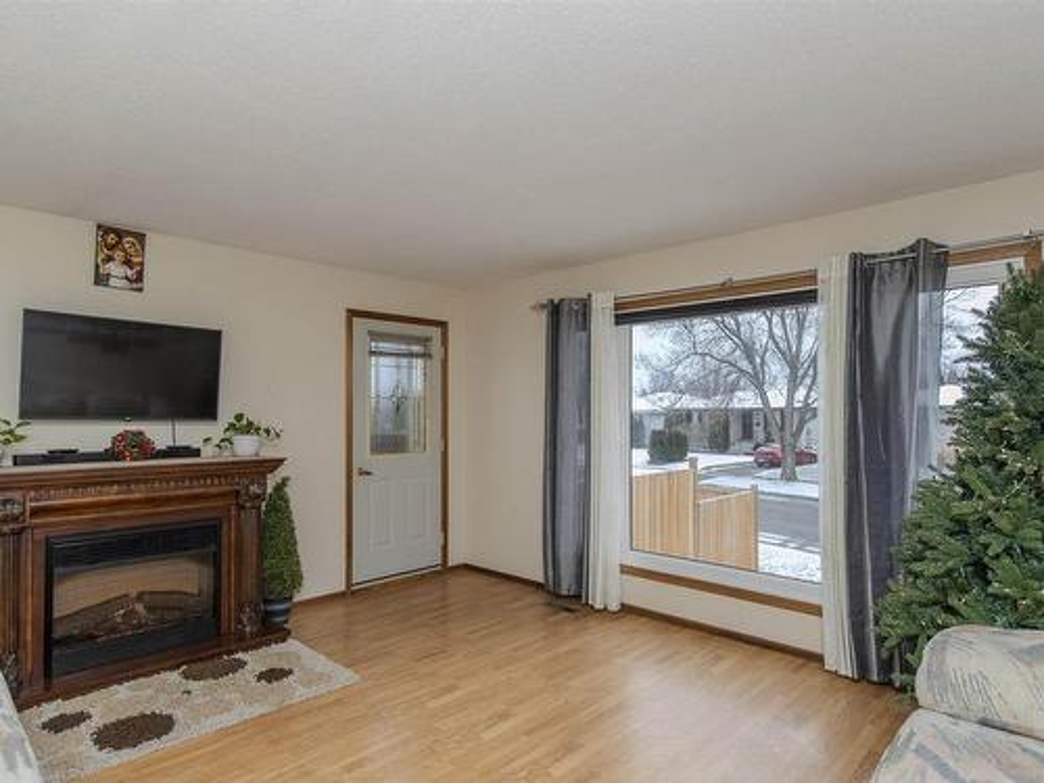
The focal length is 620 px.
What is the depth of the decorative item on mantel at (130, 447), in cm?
328.1
